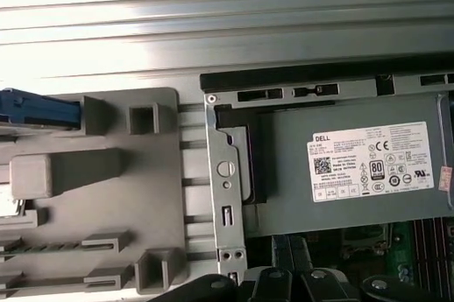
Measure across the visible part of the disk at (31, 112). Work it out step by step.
True size ~ 2.3 cm
Endpoints: (31, 124), (33, 94)
Size in pixels = sqrt((33 - 31)**2 + (124 - 94)**2) = 30 px
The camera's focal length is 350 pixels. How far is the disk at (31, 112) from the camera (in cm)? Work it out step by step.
Distance from the camera = focal length * true size / size in pixels = 350 * 2.3 / 30 = 26.8 cm
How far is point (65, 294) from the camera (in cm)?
36.2
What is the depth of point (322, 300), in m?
0.09
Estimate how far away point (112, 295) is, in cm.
36.3
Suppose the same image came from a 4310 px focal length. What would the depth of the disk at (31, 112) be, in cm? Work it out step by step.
Distance from the camera = focal length * true size / size in pixels = 4310 * 2.3 / 30 = 330.4 cm
